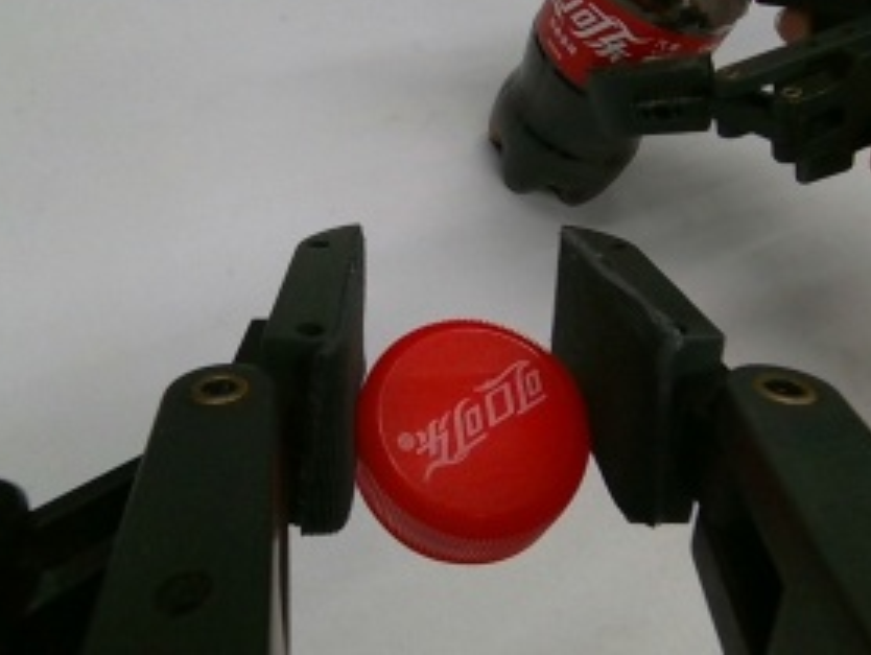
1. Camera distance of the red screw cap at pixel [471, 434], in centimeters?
8.8 centimeters
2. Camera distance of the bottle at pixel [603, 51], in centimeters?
22.8 centimeters
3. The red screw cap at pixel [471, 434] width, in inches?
1.2 inches
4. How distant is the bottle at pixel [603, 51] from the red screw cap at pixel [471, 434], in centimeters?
17.9 centimeters
